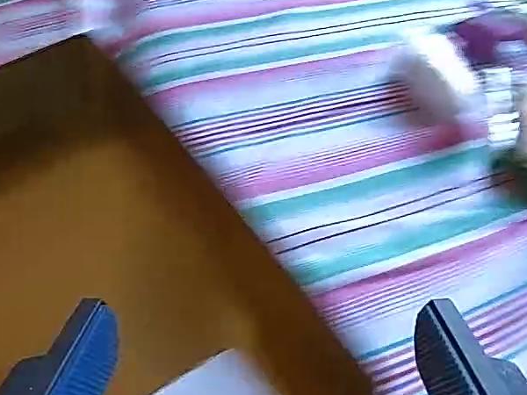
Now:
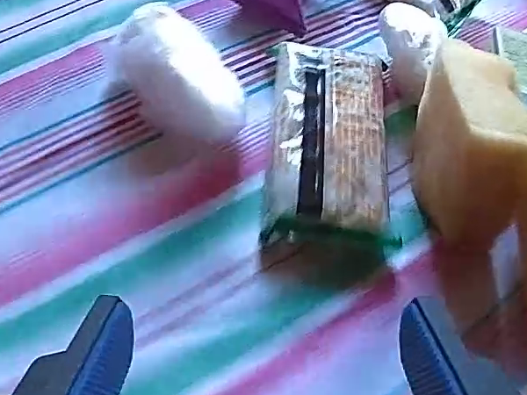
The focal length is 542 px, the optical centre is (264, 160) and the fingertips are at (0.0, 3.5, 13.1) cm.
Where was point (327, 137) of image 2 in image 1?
out of view
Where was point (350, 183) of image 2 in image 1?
out of view
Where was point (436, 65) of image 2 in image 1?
out of view
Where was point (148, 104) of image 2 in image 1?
[414, 89]
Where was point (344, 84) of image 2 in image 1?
out of view
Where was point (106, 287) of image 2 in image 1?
[394, 180]
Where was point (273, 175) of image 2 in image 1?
[493, 138]
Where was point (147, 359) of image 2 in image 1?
[419, 221]
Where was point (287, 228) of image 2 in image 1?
[504, 164]
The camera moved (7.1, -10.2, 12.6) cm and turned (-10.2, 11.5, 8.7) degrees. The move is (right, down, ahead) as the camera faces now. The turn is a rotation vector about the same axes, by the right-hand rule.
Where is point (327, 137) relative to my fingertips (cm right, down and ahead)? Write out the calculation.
Match in image 1: out of view, so can't triangulate
Depth by eye ≈ 22.8 cm
Right of the camera = (x - centre x) · depth / focal length = (327 - 264) · 22.8 / 542 = 2.7 cm
Down from the camera = (y - centre y) · depth / focal length = (137 - 160) · 22.8 / 542 = -1.0 cm
From the fingertips = (right, down, depth) - fingertips = (2.7, -1.0, 22.8) - (0.0, 3.5, 13.1) = (2.7, -4.5, 9.7) cm
Between the fingers? no
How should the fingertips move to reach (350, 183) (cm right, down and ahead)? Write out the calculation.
Match in image 1: out of view, so can't triangulate
Depth by eye ≈ 21.7 cm
Right of the camera = (x - centre x) · depth / focal length = (350 - 264) · 21.7 / 542 = 3.4 cm
Down from the camera = (y - centre y) · depth / focal length = (183 - 160) · 21.7 / 542 = 0.9 cm
From the fingertips = (right, down, depth) - fingertips = (3.4, 0.9, 21.7) - (0.0, 3.5, 13.1) = (3.4, -2.6, 8.6) cm
Between the fingers? no
